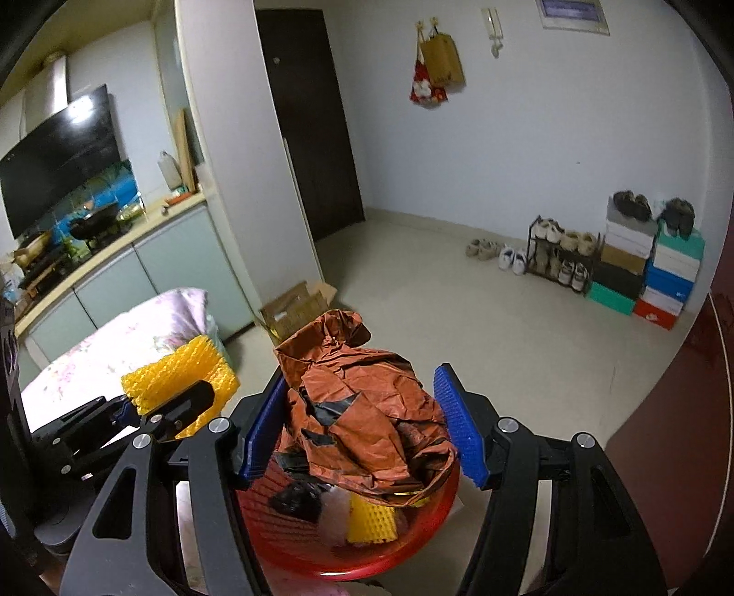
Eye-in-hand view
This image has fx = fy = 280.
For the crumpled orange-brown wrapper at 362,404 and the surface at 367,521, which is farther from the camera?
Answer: Given the crumpled orange-brown wrapper at 362,404 and the surface at 367,521, the farther one from the lens is the surface at 367,521.
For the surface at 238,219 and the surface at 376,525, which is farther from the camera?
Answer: Given the surface at 238,219 and the surface at 376,525, the farther one from the lens is the surface at 238,219.
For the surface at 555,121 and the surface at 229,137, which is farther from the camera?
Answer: Given the surface at 555,121 and the surface at 229,137, the farther one from the lens is the surface at 555,121.
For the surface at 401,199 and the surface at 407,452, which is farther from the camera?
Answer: Given the surface at 401,199 and the surface at 407,452, the farther one from the lens is the surface at 401,199.
